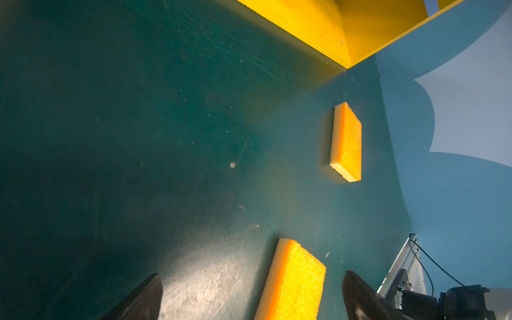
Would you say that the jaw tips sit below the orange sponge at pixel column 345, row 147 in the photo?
Yes.
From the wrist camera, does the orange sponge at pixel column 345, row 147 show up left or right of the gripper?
The orange sponge at pixel column 345, row 147? right.
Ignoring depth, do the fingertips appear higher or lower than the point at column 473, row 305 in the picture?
In the picture, the fingertips appear higher than the point at column 473, row 305.
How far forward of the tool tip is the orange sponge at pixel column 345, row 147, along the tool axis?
Approximately 213 mm.
